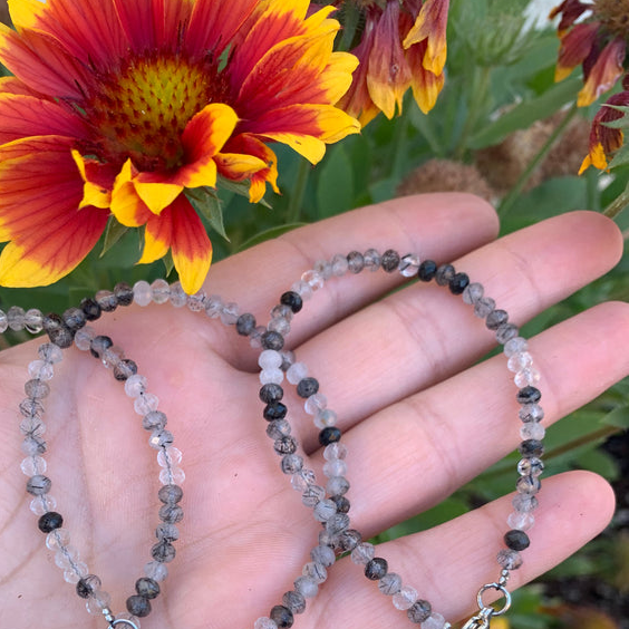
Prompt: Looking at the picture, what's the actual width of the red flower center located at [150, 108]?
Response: 3.1 cm

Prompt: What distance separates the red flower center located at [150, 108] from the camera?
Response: 29.3 cm

